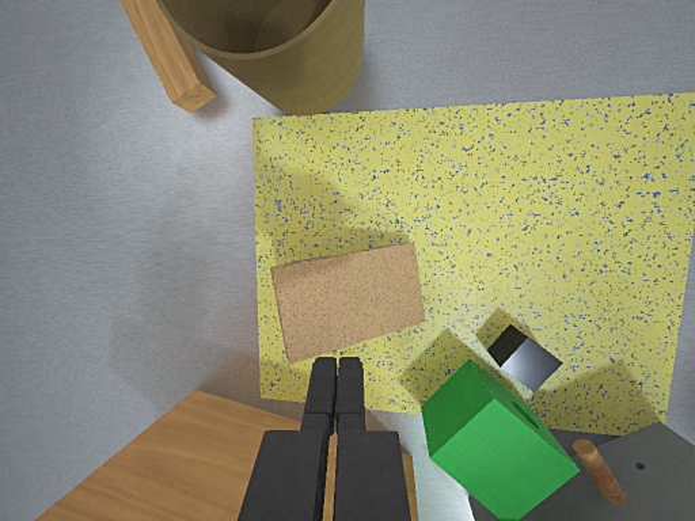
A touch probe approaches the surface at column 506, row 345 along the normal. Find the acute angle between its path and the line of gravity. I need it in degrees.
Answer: 90
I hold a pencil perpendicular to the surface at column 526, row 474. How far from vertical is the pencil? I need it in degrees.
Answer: 0
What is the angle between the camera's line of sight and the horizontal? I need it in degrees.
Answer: 79
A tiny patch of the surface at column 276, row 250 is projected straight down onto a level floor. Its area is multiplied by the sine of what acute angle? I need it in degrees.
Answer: 90
